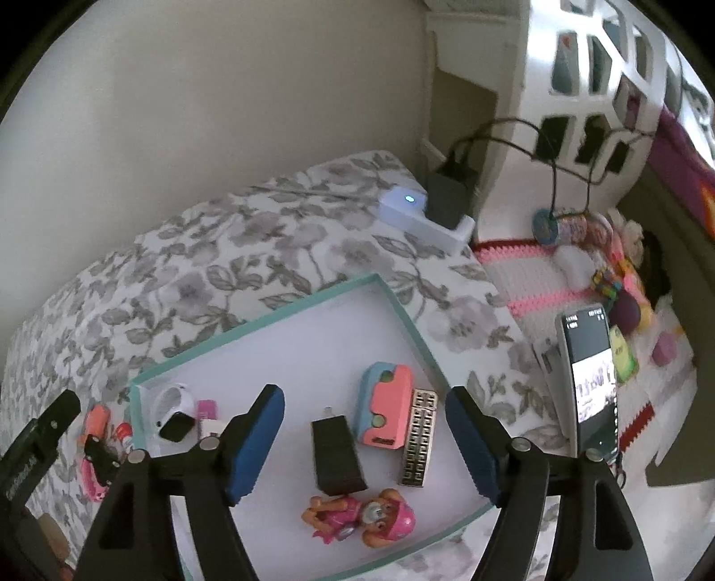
(1) Pick the item nearer the photo's right edge: the patterned lighter or the white smartwatch?
Solution: the patterned lighter
(2) If someone behind the camera can't find the white smartwatch, should I say check to the right or left of the phone?
Solution: left
(3) After a horizontal flip of the picture, which one should I tell a viewer is the leftmost, the phone or the patterned lighter?
Solution: the phone
(4) Towing the white power strip and the white smartwatch away from the lens together, is the white smartwatch the trailing one?
Solution: yes
